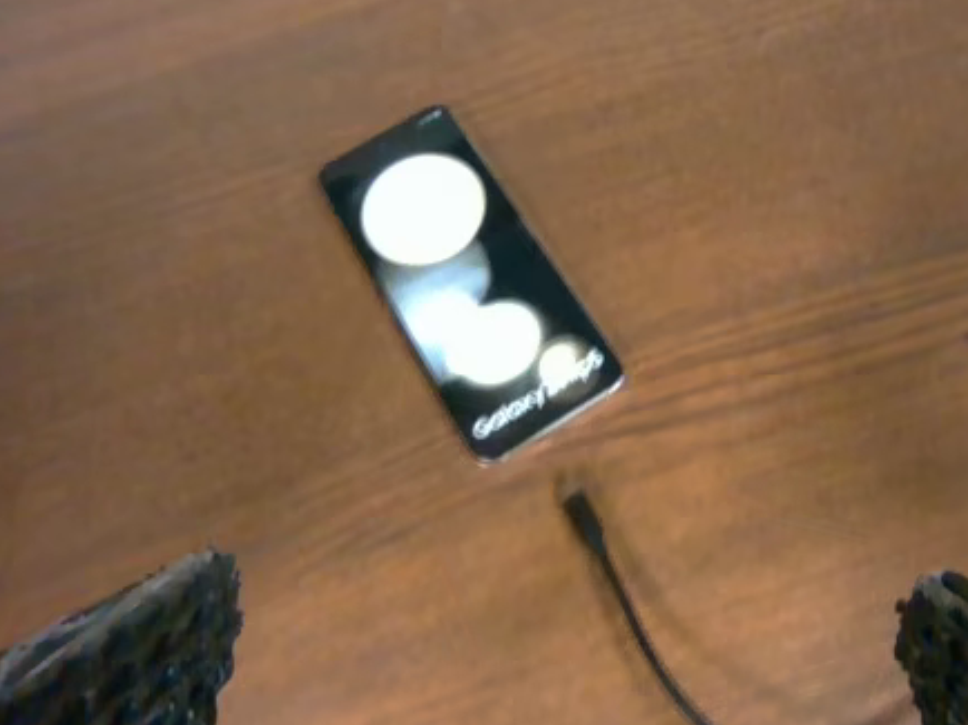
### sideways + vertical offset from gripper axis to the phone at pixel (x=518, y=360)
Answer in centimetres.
left: 2.7 centimetres, down: 6.3 centimetres

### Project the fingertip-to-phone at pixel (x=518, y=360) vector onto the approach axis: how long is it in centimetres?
19.6 centimetres

